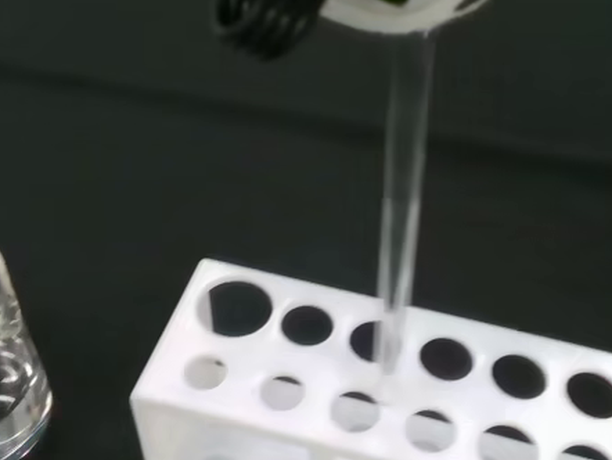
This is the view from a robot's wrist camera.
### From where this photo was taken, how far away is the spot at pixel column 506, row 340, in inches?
13.1 inches or so.

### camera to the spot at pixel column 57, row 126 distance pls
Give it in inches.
Roughly 22.0 inches.

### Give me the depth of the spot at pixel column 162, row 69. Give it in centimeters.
That's 60.1 centimeters.

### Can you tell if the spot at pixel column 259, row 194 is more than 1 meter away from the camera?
no

